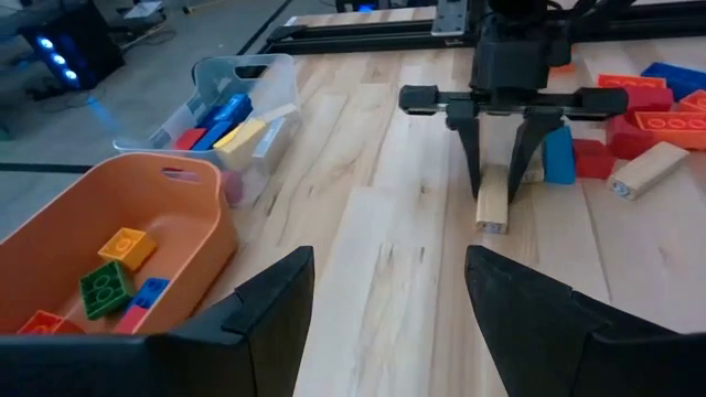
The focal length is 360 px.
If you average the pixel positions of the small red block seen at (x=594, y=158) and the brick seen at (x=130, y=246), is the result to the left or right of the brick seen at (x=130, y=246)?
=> right
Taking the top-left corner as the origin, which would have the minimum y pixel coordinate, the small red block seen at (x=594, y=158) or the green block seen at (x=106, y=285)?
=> the small red block
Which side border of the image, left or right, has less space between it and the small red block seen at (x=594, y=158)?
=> right
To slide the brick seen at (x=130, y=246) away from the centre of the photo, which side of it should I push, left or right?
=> right
